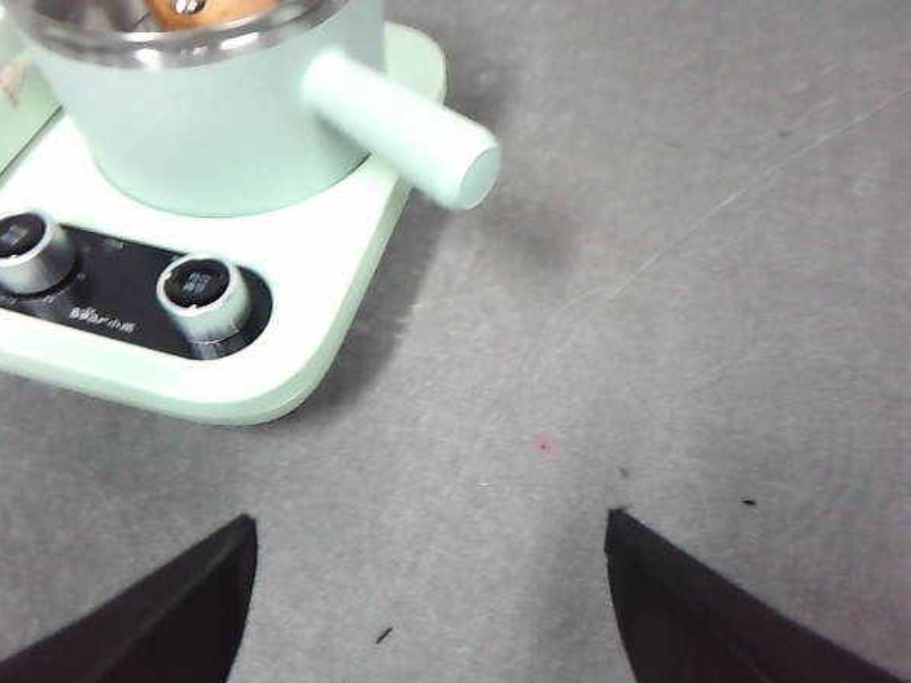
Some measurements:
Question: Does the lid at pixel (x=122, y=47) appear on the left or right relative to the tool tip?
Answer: Left.

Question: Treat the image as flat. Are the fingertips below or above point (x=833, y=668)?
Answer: The fingertips appear above point (x=833, y=668) in the image.

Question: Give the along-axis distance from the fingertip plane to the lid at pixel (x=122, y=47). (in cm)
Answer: 17.5 cm forward.

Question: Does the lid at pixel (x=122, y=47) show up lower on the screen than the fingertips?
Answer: No.

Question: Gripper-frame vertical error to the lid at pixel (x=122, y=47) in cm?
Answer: A correction of 8.9 cm up.

